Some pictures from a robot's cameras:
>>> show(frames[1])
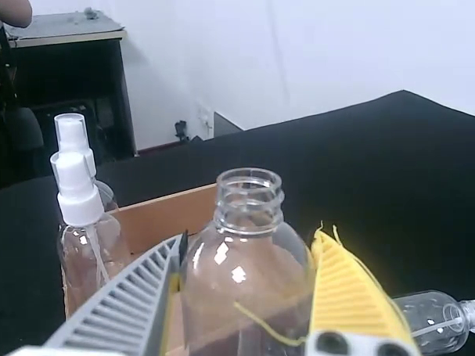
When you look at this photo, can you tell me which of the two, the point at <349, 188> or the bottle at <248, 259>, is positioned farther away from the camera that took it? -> the point at <349, 188>
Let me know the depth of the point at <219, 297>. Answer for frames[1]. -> 10.4 cm
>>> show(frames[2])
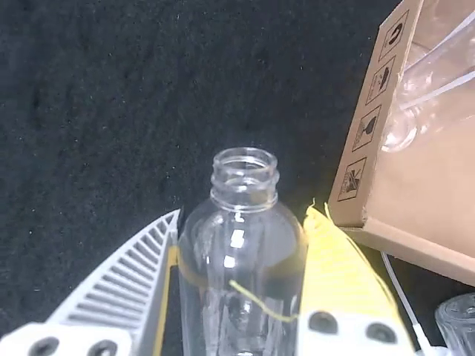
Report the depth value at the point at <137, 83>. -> 20.5 cm
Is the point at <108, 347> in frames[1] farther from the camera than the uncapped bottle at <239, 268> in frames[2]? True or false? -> false
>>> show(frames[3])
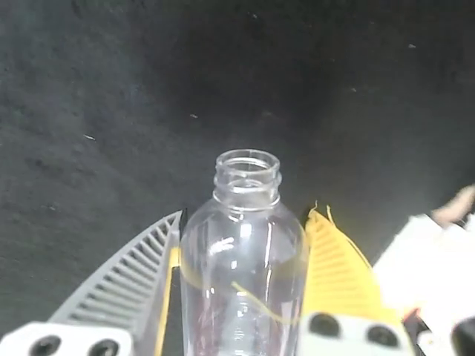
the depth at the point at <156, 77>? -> 13.7 cm
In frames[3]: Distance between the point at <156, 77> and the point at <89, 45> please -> 2.7 cm
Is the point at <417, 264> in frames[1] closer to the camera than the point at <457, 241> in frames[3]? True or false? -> false
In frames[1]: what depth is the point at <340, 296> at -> 9.6 cm
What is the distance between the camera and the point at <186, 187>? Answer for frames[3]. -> 16.6 cm
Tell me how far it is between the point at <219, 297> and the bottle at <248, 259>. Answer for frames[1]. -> 1.4 cm
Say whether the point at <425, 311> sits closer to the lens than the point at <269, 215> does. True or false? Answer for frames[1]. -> false
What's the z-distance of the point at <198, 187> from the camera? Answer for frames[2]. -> 19.9 cm
